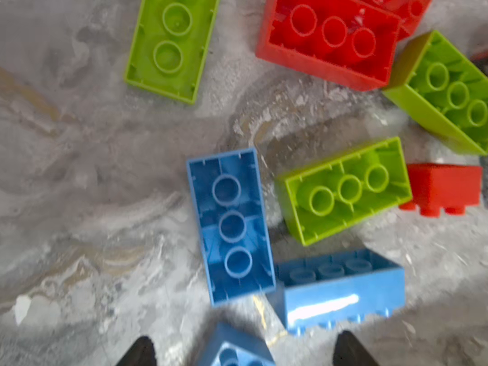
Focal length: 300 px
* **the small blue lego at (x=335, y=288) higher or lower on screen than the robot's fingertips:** Higher
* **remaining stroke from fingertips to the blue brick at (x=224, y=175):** 6.2 cm
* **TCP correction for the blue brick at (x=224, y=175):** 0.7 cm left and 2.7 cm up
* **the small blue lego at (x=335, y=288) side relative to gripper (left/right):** Right
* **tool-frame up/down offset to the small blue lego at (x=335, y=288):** 2.1 cm down
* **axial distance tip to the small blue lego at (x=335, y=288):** 4.5 cm
